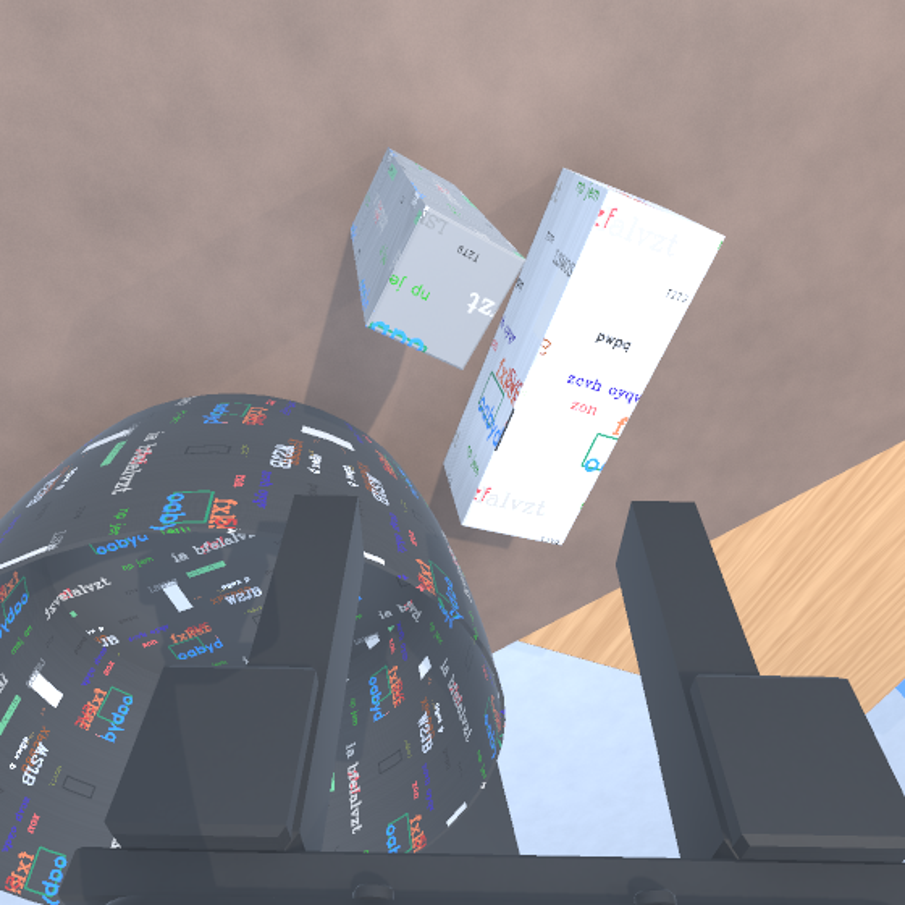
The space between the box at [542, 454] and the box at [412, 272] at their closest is 0.042 m.
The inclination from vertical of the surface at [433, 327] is 90°.
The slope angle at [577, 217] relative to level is 90°.
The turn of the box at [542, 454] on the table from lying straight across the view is 70°.
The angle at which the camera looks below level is 58°.
